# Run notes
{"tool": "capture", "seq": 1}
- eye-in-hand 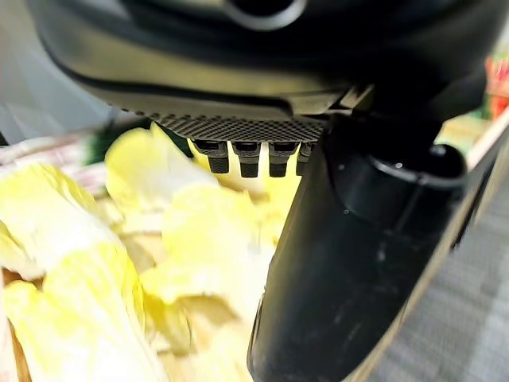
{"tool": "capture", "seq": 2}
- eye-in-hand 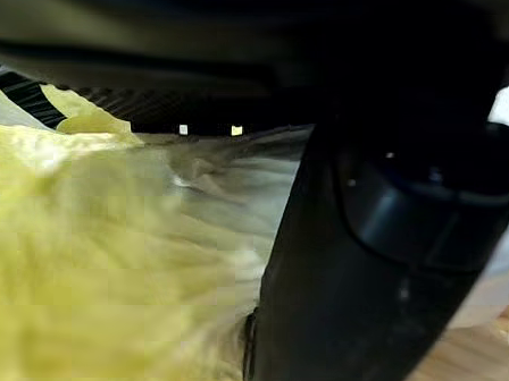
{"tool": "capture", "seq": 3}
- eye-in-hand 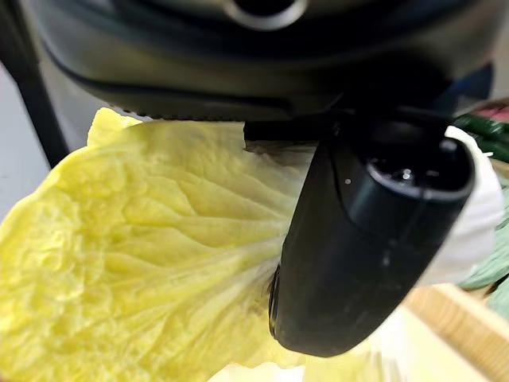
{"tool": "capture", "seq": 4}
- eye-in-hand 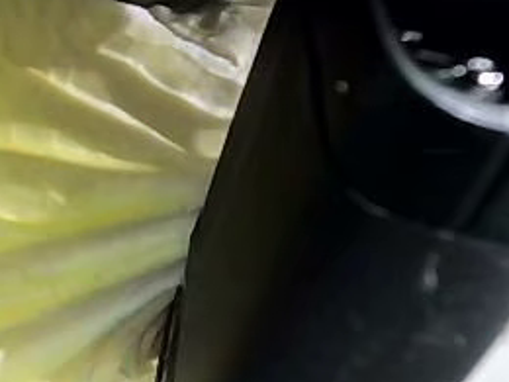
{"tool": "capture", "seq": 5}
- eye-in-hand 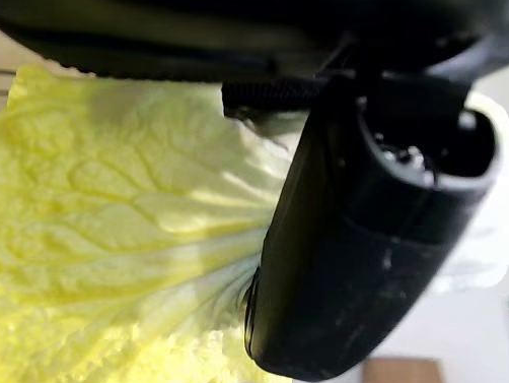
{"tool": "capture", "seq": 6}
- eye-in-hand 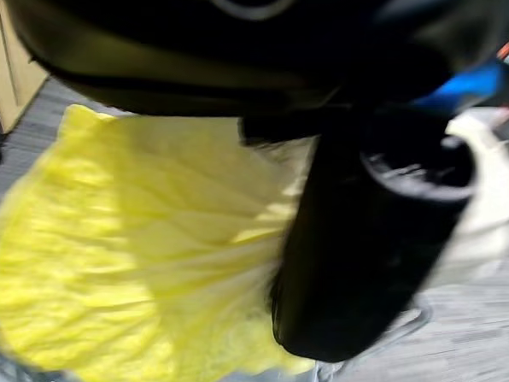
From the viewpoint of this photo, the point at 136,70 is five centimetres away.
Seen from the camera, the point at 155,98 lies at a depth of six centimetres.
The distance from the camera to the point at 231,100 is six centimetres.
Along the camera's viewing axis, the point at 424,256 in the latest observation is five centimetres out.
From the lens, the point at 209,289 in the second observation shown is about nine centimetres away.
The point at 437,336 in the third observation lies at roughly twenty-four centimetres from the camera.
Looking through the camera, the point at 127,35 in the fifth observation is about four centimetres away.
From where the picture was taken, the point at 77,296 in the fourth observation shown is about ten centimetres away.
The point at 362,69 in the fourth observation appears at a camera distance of five centimetres.
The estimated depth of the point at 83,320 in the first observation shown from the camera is eighteen centimetres.
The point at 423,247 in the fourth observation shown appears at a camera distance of six centimetres.
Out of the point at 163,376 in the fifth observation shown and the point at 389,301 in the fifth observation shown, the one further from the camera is the point at 163,376 in the fifth observation shown.
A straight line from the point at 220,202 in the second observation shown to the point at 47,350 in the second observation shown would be six centimetres long.
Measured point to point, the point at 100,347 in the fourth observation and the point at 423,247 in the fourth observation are six centimetres apart.
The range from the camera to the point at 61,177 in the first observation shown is thirty-one centimetres.
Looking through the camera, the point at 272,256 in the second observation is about seven centimetres away.
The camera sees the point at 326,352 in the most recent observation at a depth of seven centimetres.
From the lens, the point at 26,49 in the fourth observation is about eight centimetres away.
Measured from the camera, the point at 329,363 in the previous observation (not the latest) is eight centimetres away.
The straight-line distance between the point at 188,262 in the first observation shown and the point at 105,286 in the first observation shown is seven centimetres.
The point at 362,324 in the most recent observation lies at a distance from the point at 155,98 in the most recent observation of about seven centimetres.
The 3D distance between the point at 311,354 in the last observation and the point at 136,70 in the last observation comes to eight centimetres.
